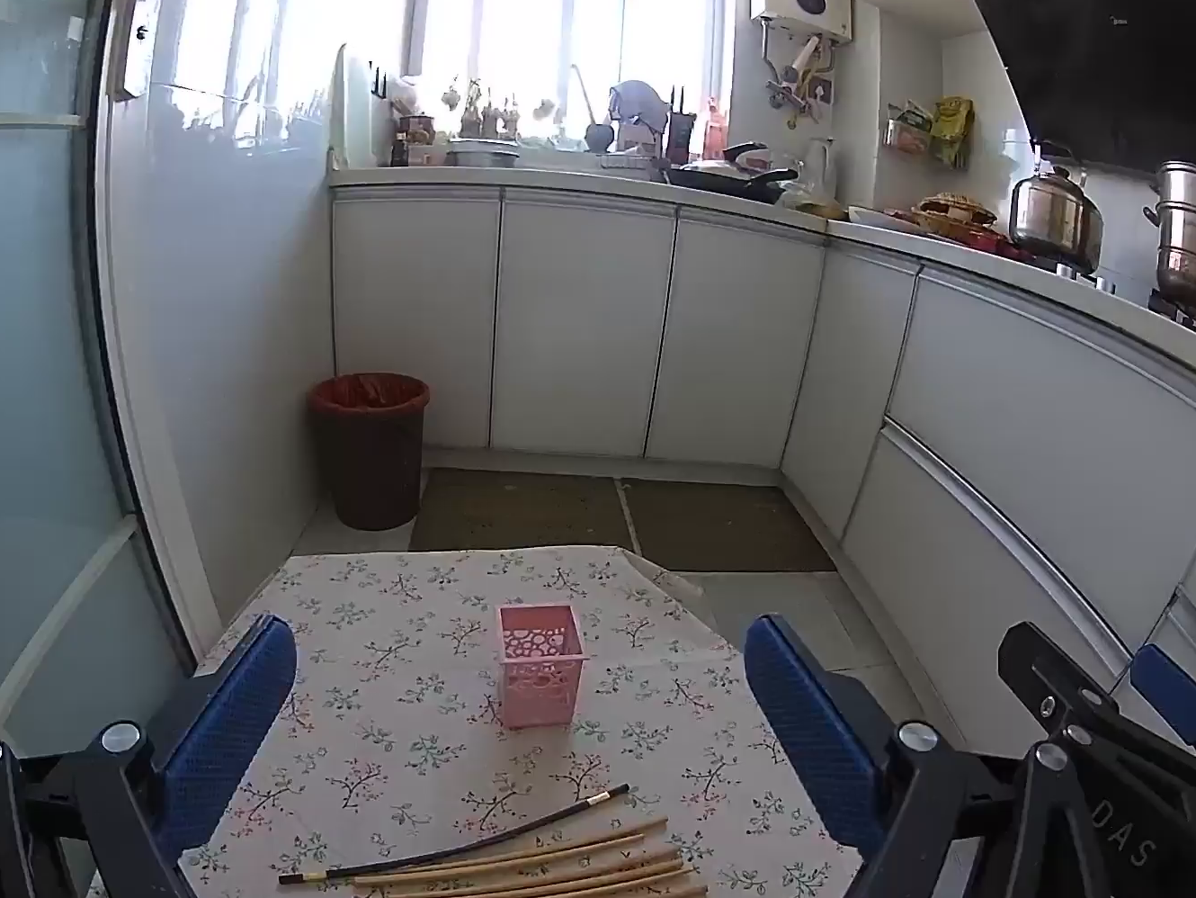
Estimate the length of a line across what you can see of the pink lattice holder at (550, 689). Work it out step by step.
Physical size ≈ 6.9 cm
Opposite edges: (500, 666), (581, 665)
Apparent size = √((581 − 500)² + (666 − 665)²) = 81 px
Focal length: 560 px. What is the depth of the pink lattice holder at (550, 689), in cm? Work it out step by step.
Distance = focal length × physical size ÷ apparent size = 560 × 6.9 ÷ 81 = 47.7 cm
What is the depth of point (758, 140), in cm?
150.0
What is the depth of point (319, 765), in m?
0.432
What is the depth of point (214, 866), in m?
0.312
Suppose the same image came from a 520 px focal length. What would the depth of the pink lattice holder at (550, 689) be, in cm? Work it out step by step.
Distance = focal length × physical size ÷ apparent size = 520 × 6.9 ÷ 81 = 44.3 cm
